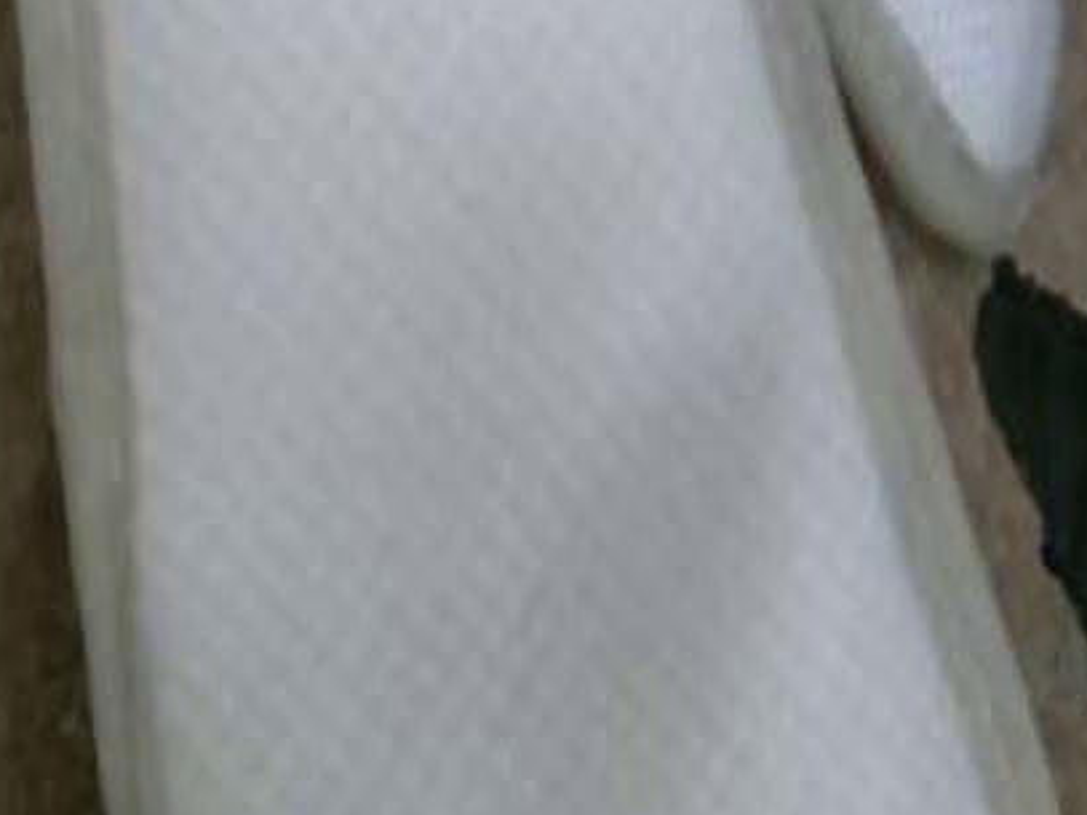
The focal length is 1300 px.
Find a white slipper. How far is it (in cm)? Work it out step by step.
Pixel: (578, 781)
Opposite edges: (54, 336), (878, 231)
Size in the image = √((878 - 54)² + (336 - 231)²) = 831 px
True size ≈ 9.3 cm
Depth = focal length · true size / size in the image = 1300 · 9.3 / 831 = 14.5 cm
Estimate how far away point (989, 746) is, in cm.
15.0
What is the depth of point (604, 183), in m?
0.139
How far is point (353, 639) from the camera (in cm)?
13.0
